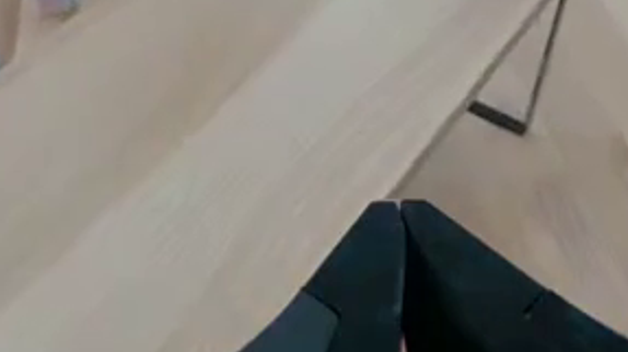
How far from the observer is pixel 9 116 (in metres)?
0.322

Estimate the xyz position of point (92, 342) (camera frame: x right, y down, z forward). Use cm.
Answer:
(-7.8, 5.8, 25.6)

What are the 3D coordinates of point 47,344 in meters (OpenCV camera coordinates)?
(-0.094, 0.059, 0.257)

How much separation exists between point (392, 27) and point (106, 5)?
0.495 feet

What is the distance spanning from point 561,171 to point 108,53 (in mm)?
296

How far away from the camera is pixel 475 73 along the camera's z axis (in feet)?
1.058

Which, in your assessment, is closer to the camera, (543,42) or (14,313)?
(14,313)

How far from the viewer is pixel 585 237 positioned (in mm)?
433

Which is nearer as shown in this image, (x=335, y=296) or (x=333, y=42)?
(x=335, y=296)

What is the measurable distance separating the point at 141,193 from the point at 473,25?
0.177m

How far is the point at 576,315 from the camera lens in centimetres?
6.9

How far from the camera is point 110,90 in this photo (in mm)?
329

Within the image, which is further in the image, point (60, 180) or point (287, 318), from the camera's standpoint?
point (60, 180)

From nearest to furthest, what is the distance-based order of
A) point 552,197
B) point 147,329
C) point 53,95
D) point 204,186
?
point 147,329, point 204,186, point 53,95, point 552,197

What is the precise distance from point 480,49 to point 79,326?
211 millimetres

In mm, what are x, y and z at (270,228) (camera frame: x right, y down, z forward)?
(-17, 20, 280)

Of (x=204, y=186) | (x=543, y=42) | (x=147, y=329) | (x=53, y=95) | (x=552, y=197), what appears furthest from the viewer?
(x=543, y=42)

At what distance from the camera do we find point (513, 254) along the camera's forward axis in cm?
43.0

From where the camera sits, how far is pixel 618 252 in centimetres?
42.6

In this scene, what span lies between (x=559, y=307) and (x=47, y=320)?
23.0 centimetres

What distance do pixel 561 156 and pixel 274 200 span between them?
26.0 centimetres

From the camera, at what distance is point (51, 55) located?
34.5 cm

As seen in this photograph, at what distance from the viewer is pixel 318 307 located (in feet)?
0.234
